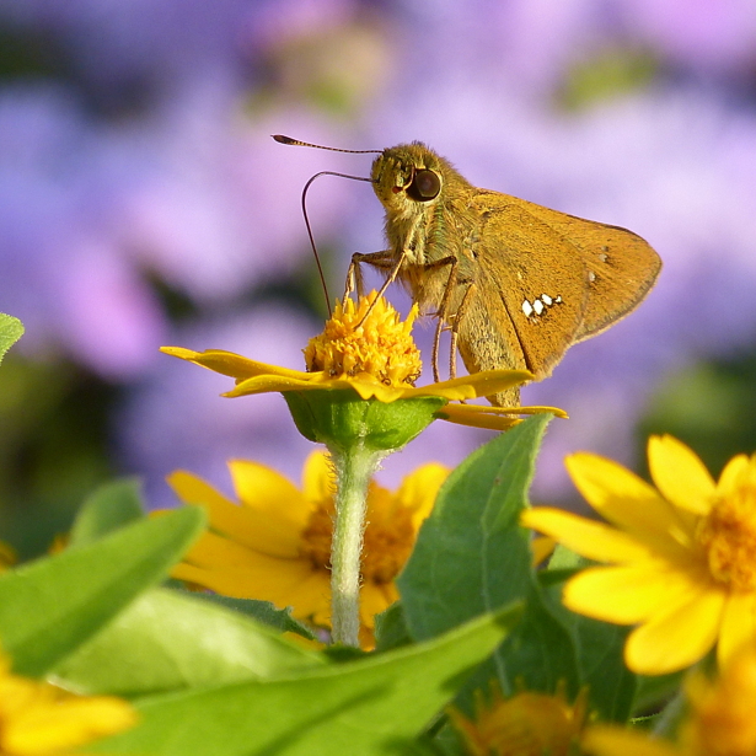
Question: how long is the yellow flower at pixel (369,368) actually, not in the image
Use centimeters. Reply in plain English.
Answer: 2.3 centimeters.

